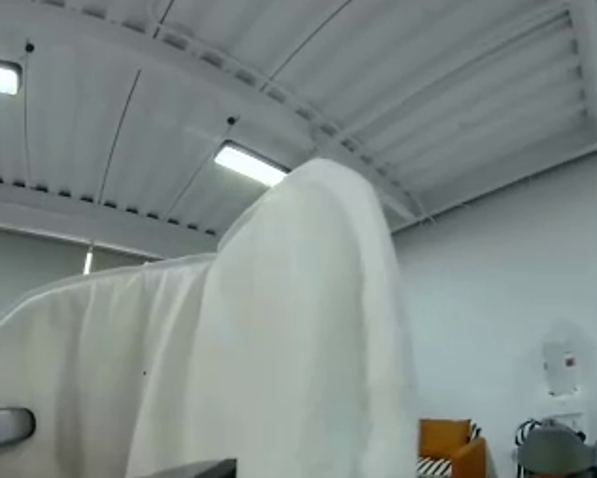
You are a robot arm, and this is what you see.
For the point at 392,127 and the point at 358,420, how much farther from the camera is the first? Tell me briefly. Close to 2.20m.
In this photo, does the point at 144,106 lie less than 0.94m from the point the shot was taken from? No
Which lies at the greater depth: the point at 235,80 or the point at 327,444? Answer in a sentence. The point at 235,80 is the more distant one.
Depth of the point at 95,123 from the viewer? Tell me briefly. Roughly 1.90m from the viewpoint.
